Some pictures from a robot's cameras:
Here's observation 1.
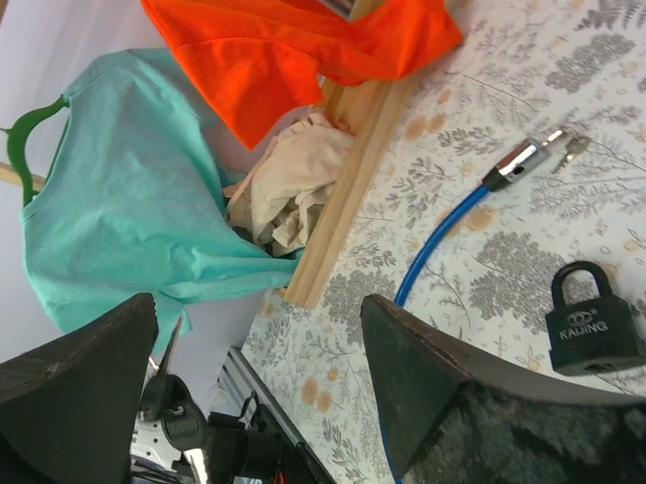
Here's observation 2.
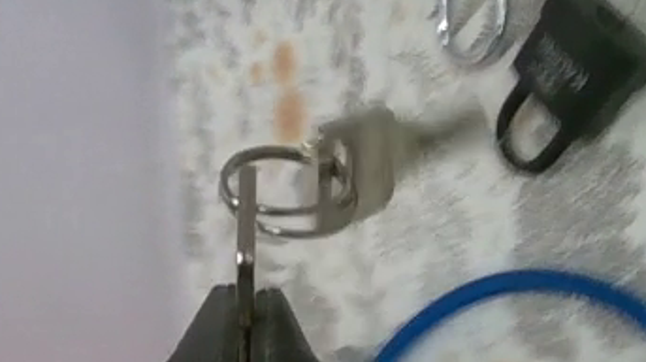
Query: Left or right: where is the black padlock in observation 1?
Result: right
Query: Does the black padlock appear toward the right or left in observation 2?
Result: right
